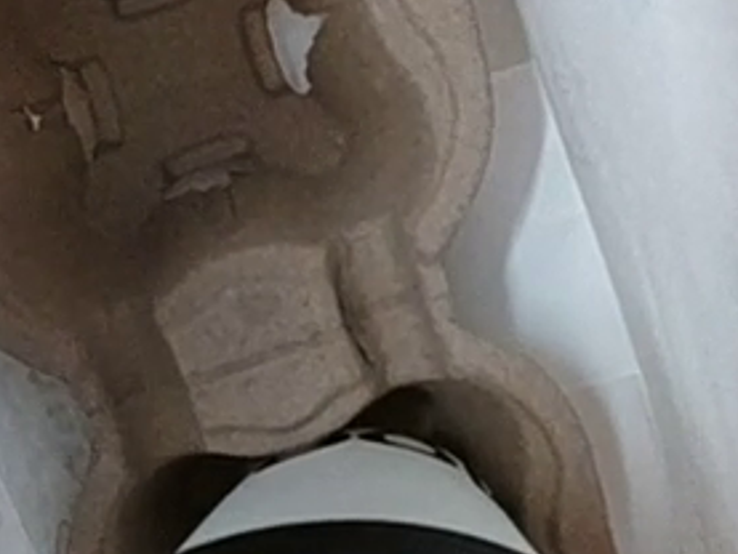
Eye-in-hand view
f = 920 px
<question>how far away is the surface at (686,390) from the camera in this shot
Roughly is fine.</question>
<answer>215 mm</answer>
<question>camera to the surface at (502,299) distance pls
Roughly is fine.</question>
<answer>212 mm</answer>
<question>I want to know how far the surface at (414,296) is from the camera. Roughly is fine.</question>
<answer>188 mm</answer>
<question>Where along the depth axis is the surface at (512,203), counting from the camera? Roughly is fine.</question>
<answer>211 mm</answer>
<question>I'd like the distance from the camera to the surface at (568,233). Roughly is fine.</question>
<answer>212 mm</answer>
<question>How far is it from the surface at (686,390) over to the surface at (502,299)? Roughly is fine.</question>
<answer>51 mm</answer>
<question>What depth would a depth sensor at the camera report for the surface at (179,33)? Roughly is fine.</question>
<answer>204 mm</answer>
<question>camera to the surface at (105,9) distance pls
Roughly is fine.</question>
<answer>203 mm</answer>
